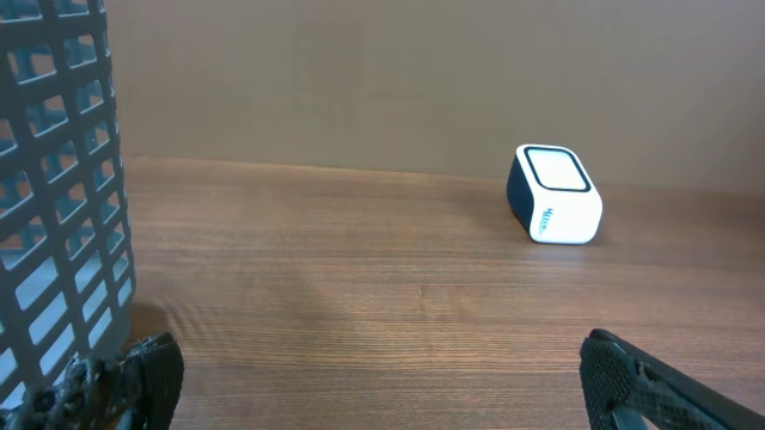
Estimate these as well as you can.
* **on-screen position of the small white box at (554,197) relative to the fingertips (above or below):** Above.
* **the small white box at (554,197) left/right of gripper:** Right.
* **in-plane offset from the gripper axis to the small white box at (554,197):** 202 mm right; 112 mm down.
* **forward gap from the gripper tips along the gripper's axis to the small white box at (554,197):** 354 mm.
